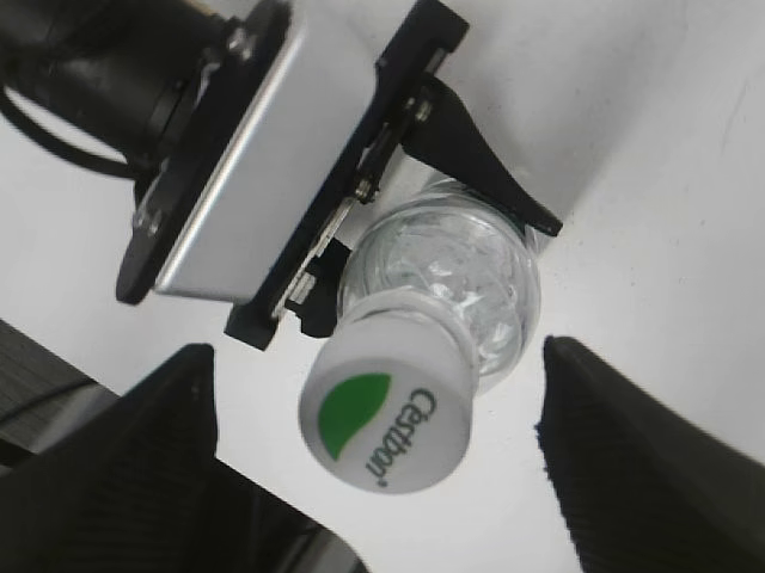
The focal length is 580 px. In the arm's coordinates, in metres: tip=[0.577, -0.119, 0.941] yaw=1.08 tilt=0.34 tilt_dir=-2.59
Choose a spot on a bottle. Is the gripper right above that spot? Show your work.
Bottle: at (421, 275)
Spot straight below the gripper: (379, 387)
Gap right in the image ≈ 0.001 m
Gap up in the image ≈ 0.014 m
Image right, in the arm's axes = (cos(yaw), sin(yaw)) = (cos(1.08), sin(1.08)) = (0.471, 0.882)
Image up, in the arm's axes = (-sin(yaw), cos(yaw)) = (-0.882, 0.471)
Move = gap right · image right + gap up · image up = 0.001 · (0.471, 0.882) + 0.014 · (-0.882, 0.471) = (-0.012, 0.007) m
Target = tip + move = (0.577, -0.119) + (-0.012, 0.007) = (0.565, -0.112) m
Distance to move = √((-0.012)² + 0.007²) = 0.014 m
Lined up (within 0.02 m)? 0.014 < 0.02, so yes
